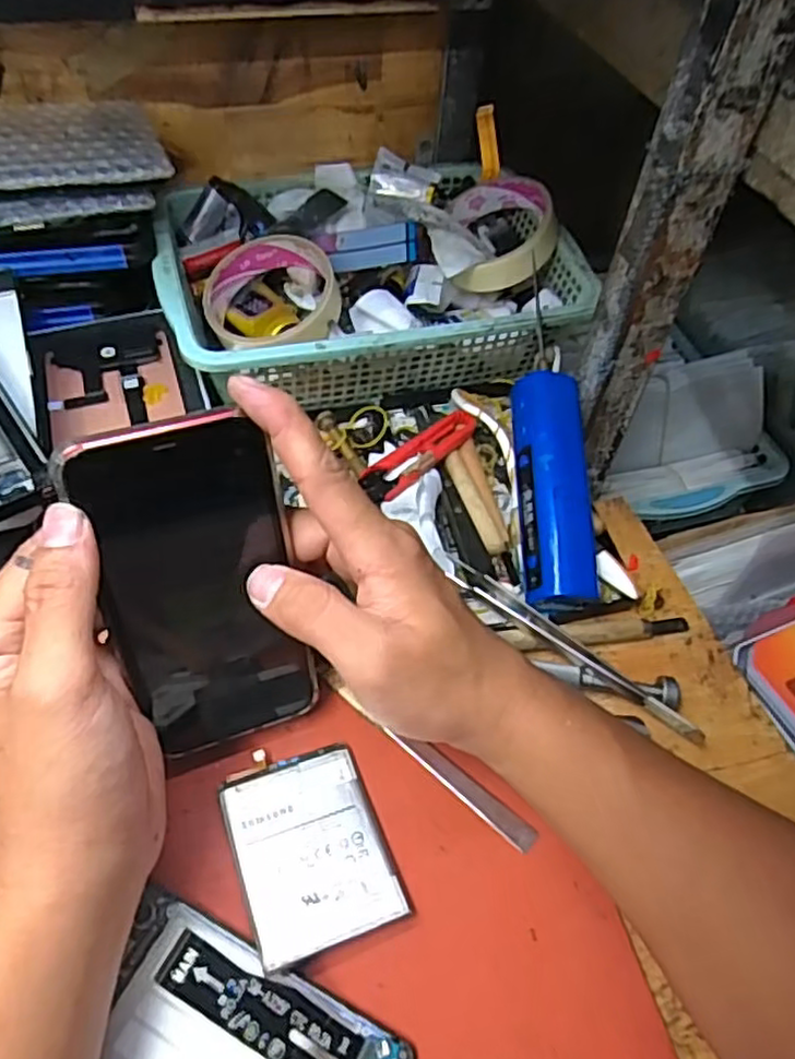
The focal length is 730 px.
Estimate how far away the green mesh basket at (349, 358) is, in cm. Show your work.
Edge pixels: (151, 272), (591, 320)
True size ≈ 30.1 cm
Size in pixels = sqrt((591 - 151)^2 + (320 - 272)^2) = 443 px
Distance from the camera = focal length * true size / size in pixels = 730 * 30.1 / 443 = 49.6 cm
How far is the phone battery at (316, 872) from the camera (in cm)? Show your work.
Edge pixels: (270, 766), (341, 945)
True size ≈ 8.2 cm
Size in pixels = sqrt((341 - 270)^2 + (945 - 766)^2) = 193 px
Distance from the camera = focal length * true size / size in pixels = 730 * 8.2 / 193 = 31.0 cm
